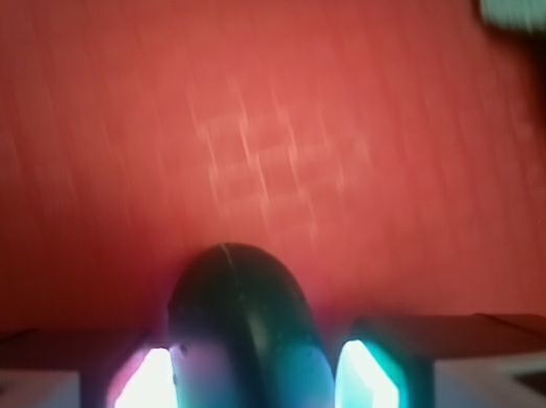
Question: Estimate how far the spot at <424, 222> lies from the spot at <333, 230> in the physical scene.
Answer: approx. 0.023 meters

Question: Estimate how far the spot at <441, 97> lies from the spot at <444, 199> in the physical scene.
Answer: approx. 0.024 meters

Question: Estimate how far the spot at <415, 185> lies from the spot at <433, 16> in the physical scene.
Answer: approx. 0.041 meters

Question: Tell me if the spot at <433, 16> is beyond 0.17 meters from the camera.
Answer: no

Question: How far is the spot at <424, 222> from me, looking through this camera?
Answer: approx. 0.079 meters

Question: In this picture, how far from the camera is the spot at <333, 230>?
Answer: approx. 0.073 meters

